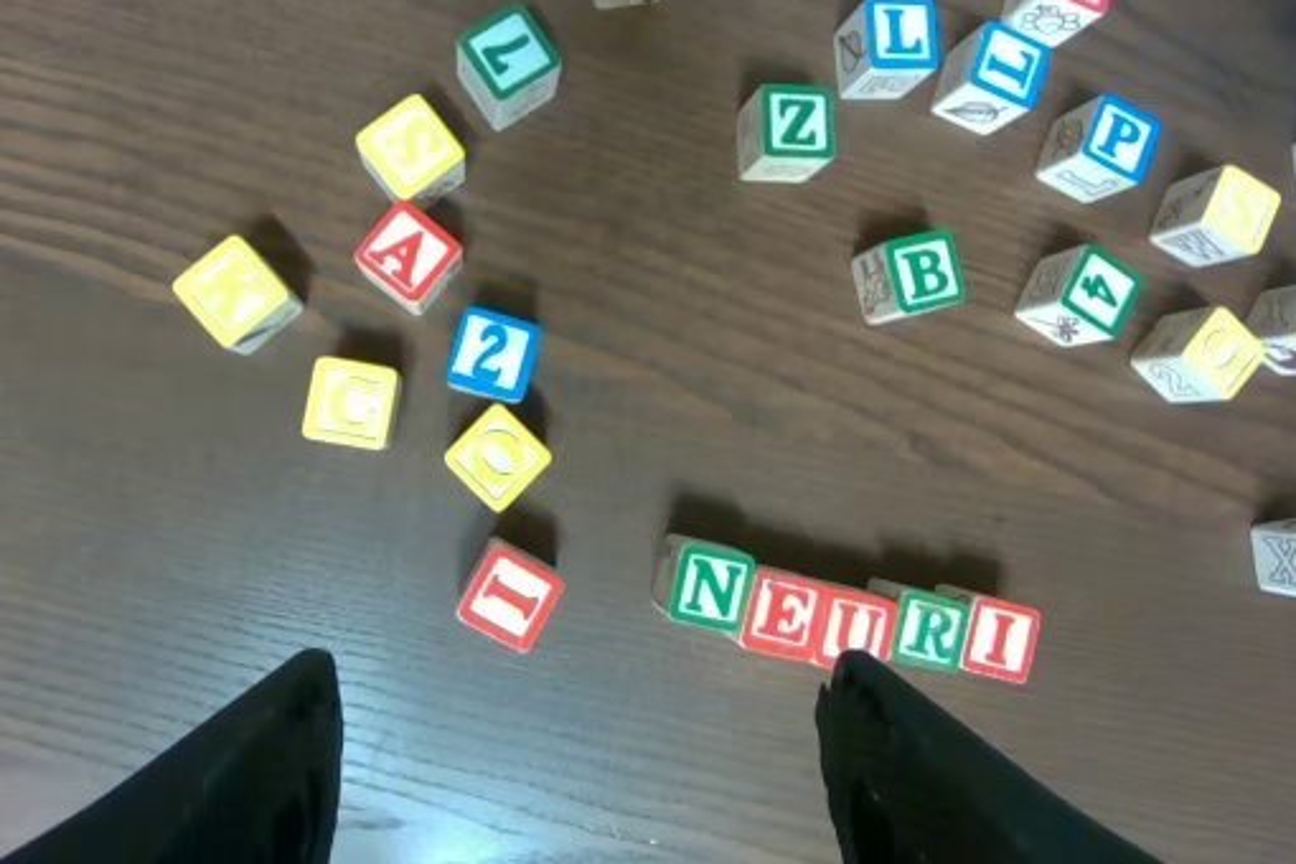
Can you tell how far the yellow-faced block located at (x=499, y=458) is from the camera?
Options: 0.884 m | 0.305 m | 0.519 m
0.305 m
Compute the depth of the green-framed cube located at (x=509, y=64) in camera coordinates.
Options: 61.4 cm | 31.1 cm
31.1 cm
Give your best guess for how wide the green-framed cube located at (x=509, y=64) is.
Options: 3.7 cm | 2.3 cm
3.7 cm
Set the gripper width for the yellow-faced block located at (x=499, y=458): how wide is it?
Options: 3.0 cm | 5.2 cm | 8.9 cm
3.0 cm
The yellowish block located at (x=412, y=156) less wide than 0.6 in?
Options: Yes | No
No
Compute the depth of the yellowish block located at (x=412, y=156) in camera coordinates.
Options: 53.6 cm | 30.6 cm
30.6 cm
